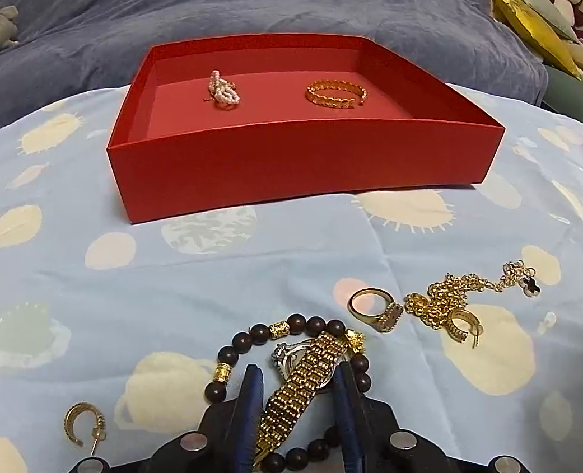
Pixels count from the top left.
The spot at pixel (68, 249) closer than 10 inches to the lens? Yes.
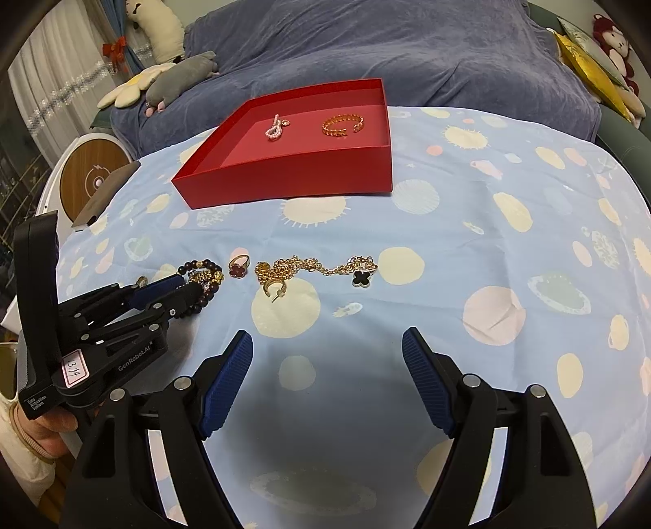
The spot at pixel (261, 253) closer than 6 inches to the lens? No.
